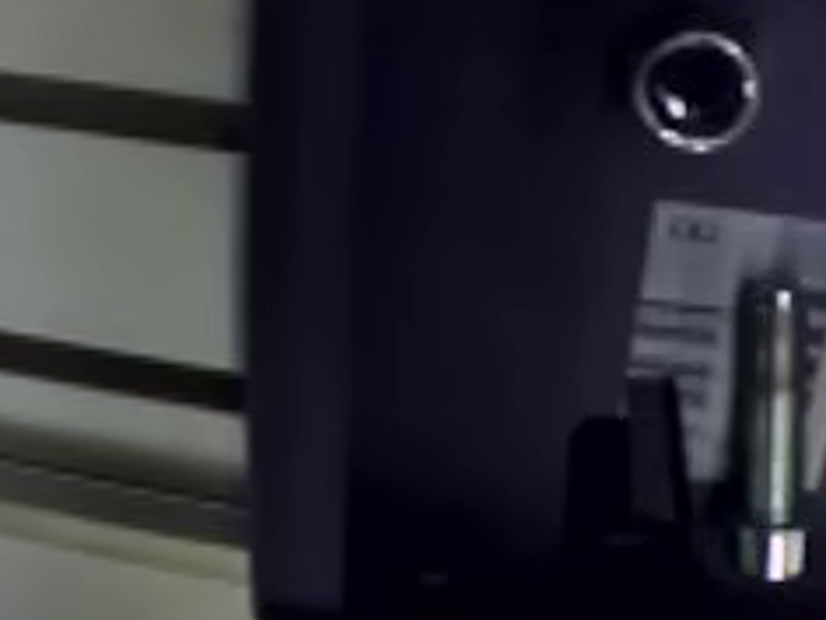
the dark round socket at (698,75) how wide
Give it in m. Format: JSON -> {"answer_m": 0.018}
